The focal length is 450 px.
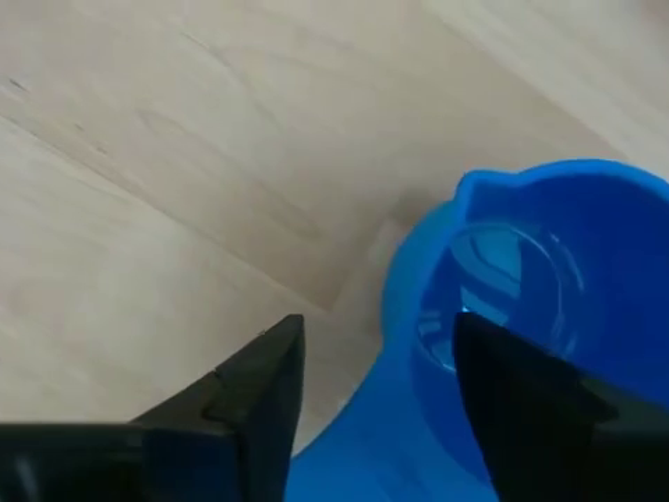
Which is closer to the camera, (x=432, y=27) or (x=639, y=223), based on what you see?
(x=639, y=223)

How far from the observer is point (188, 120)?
13.0 cm

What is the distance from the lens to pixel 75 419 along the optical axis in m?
0.133

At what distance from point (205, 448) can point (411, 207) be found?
4.18 inches

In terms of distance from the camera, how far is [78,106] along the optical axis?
127mm

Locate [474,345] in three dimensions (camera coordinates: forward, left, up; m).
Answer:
(0.092, -0.029, -0.019)

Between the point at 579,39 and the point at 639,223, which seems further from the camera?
the point at 579,39

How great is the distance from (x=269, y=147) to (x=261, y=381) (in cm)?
8.2

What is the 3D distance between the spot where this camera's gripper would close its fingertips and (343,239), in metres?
0.038

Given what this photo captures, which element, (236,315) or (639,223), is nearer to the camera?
(639,223)

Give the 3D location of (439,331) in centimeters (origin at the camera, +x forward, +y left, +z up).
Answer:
(13.1, -3.0, -2.3)

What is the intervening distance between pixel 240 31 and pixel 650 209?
116 millimetres

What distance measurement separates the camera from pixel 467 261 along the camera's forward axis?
12.9cm

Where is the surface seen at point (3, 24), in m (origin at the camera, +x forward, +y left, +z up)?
(0.123, 0.091, 0.062)

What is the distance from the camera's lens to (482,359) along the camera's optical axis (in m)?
0.088

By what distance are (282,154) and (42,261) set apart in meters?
0.076

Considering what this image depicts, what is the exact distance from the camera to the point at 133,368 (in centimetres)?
13.4

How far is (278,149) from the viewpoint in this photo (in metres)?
0.134

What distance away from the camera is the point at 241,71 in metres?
0.131

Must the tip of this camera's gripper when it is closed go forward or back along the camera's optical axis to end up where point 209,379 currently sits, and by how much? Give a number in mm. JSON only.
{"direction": "back", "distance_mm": 38}

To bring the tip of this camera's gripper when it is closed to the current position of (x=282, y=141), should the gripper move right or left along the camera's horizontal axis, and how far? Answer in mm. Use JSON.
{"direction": "left", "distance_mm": 25}

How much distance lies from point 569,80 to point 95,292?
15.9 cm

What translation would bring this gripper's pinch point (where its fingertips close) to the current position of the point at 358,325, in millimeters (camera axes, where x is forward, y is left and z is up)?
(32, 2, -4)

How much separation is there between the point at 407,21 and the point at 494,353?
0.335 feet

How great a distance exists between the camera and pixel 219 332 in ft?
0.446
